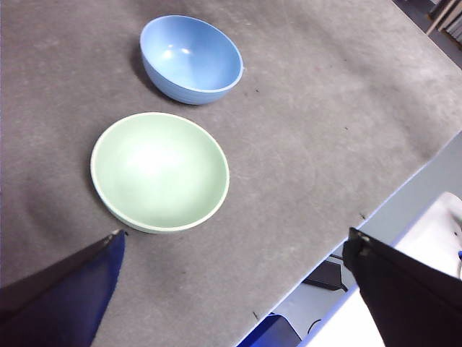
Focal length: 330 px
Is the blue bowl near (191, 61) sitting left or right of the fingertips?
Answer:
Left
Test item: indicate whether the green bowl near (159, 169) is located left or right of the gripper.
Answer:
Left
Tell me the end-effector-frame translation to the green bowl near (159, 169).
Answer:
Left: 8.8 cm, down: 5.6 cm and forward: 24.1 cm
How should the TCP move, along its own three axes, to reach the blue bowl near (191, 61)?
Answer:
Left: 6.6 cm, up: 5.8 cm and forward: 39.7 cm
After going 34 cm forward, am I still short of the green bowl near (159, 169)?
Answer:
No
